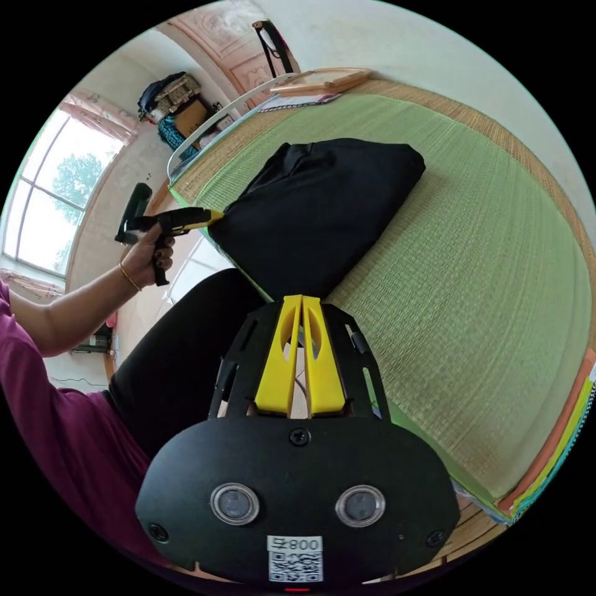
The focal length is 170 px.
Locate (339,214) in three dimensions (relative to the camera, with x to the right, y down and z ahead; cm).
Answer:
(6.3, -14.9, 27.1)

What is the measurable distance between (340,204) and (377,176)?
0.319 feet

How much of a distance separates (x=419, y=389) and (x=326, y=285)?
21.4 cm

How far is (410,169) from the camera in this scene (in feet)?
0.763

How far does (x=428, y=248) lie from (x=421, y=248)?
12 millimetres

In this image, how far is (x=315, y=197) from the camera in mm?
285

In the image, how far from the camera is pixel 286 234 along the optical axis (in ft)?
0.951

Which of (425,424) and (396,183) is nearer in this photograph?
(425,424)

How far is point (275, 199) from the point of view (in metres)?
0.303

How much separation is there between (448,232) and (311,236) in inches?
9.92

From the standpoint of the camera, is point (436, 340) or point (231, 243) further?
point (231, 243)

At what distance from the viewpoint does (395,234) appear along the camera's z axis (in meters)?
0.264

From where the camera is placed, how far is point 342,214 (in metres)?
0.270

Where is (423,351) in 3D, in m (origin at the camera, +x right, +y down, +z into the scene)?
(0.178, 0.072, 0.211)

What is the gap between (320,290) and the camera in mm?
269

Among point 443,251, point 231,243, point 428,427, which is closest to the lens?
point 428,427

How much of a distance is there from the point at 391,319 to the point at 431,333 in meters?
0.067

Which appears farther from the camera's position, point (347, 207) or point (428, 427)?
point (347, 207)

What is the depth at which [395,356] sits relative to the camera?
8.78 inches

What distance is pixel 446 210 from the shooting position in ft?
0.778

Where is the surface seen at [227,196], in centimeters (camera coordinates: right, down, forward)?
(-20.7, -29.3, 40.6)

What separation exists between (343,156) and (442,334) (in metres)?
0.377

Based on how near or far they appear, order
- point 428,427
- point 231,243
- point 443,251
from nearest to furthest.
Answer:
point 428,427
point 443,251
point 231,243
